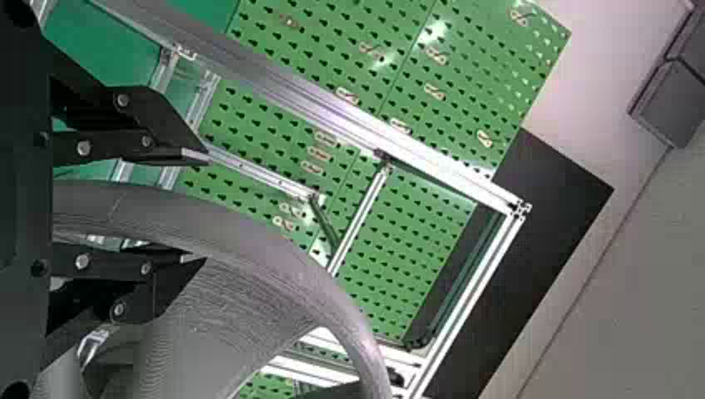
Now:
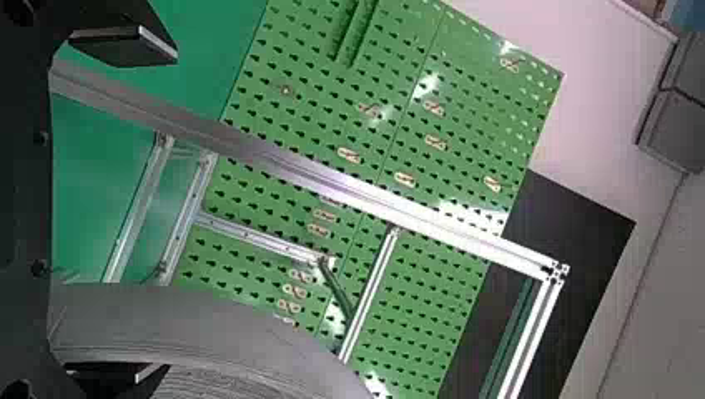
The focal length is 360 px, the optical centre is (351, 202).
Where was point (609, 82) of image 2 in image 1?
[616, 46]
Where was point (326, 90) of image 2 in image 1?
[331, 26]
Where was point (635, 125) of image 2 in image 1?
[633, 94]
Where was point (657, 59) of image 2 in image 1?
[669, 26]
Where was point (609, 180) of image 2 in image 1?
[597, 146]
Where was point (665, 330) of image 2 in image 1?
[621, 289]
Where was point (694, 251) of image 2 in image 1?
[661, 221]
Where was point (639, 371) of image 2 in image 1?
[590, 323]
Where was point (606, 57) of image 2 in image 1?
[618, 19]
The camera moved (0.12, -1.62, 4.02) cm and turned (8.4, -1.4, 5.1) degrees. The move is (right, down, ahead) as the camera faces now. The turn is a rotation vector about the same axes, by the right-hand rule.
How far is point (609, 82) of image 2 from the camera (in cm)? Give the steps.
Match in image 1: (616, 46)
Lens distortion: small
With the camera's turn undone = (616, 46) rotated by (-8.4, 1.4, -5.1) degrees = (602, 81)
Shift in x = 602 − 609 = -7 px, too small to triangulate
Depth by eye ≈ 145.4 cm
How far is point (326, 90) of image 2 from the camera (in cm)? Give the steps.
Match in image 1: (331, 26)
Lens distortion: small
With the camera's turn undone = (331, 26) rotated by (-8.4, 1.4, -5.1) degrees = (328, 89)
Shift in x = 328 − 326 = 2 px, too small to triangulate
Depth by eye ≈ 108.0 cm
